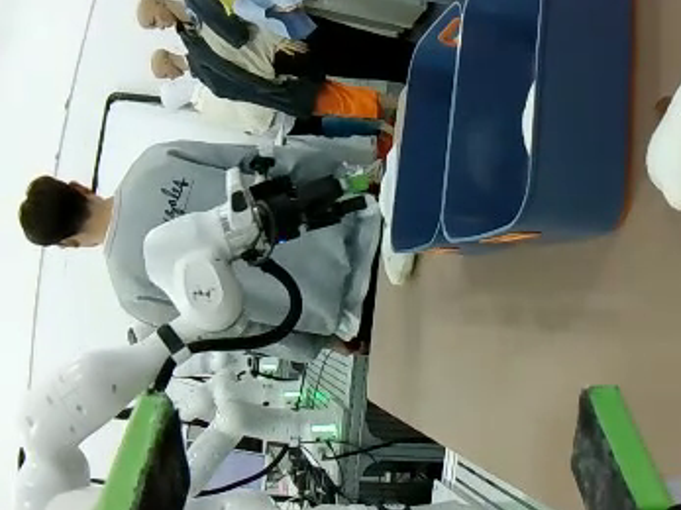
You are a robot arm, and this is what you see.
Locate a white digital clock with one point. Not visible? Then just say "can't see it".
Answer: can't see it
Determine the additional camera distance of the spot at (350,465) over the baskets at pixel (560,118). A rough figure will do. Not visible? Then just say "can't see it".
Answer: Roughly 176 cm
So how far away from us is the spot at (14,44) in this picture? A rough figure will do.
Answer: Roughly 479 cm
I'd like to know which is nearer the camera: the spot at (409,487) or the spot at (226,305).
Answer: The spot at (226,305)
